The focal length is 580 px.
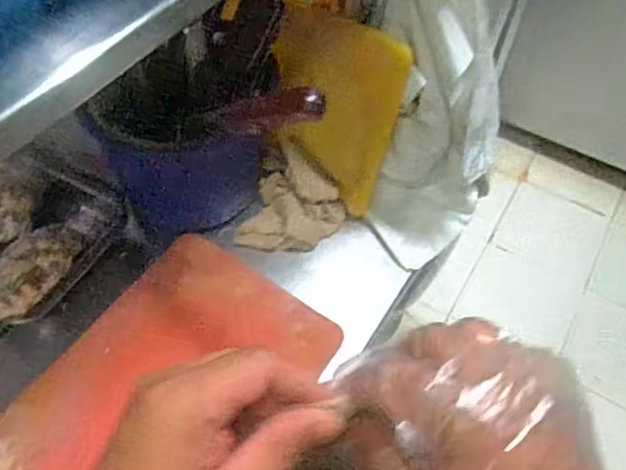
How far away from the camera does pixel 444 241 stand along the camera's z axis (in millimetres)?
709

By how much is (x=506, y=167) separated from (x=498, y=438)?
5.451 ft

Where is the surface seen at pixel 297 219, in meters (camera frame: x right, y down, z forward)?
(-0.019, -0.019, 0.703)

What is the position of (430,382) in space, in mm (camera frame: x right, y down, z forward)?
(46, 57, 228)

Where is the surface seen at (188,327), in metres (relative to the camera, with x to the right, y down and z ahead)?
(-0.132, 0.097, 0.616)

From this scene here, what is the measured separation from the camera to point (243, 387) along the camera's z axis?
0.781 feet

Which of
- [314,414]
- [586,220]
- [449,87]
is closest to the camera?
[314,414]

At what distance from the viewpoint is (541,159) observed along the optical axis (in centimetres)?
187.7

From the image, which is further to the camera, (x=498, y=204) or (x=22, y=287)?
(x=498, y=204)

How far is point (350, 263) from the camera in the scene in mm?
715

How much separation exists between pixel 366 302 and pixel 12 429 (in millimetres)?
393

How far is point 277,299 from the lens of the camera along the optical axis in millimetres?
662

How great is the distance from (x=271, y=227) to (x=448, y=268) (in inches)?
40.28

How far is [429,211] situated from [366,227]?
0.262 ft

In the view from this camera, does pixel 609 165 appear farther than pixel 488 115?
Yes

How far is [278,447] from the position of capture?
0.243 m

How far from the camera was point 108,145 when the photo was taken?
2.174 ft

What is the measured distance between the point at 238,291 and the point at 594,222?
1467 mm

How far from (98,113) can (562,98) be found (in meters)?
1.739

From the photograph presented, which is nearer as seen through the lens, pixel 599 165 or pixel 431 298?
pixel 431 298

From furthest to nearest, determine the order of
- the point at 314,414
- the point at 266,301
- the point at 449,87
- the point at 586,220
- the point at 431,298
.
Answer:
the point at 586,220, the point at 431,298, the point at 266,301, the point at 449,87, the point at 314,414

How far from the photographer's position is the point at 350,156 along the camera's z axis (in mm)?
696

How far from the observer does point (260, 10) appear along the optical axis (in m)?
0.628
